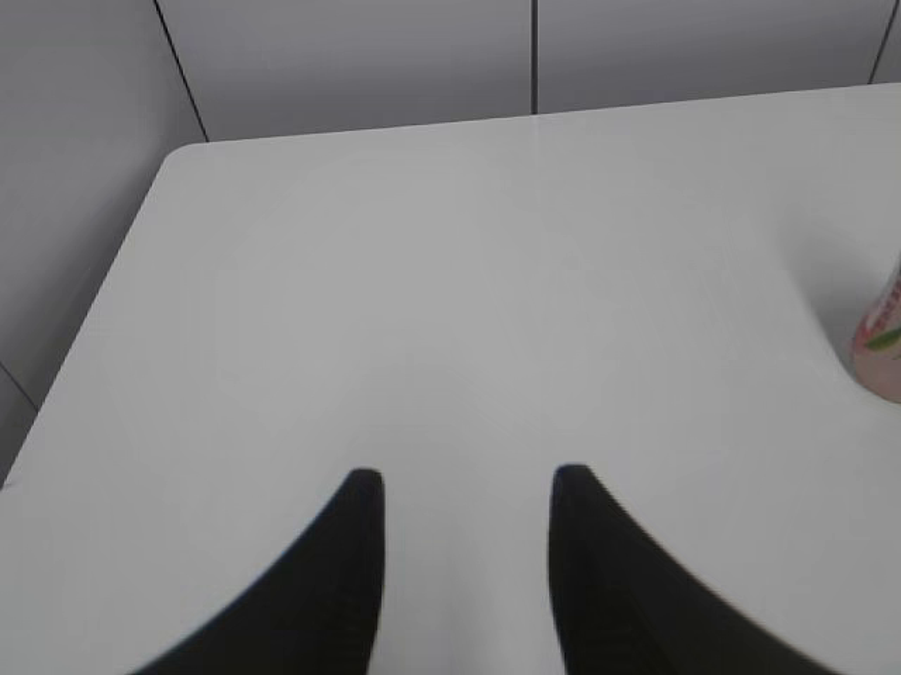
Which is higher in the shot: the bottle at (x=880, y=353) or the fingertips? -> the bottle at (x=880, y=353)
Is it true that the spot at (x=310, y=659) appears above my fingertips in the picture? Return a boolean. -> false
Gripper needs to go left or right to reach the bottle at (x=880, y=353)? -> right
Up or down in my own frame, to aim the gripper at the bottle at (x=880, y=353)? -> down
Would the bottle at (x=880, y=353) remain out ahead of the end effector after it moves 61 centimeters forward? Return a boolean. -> false
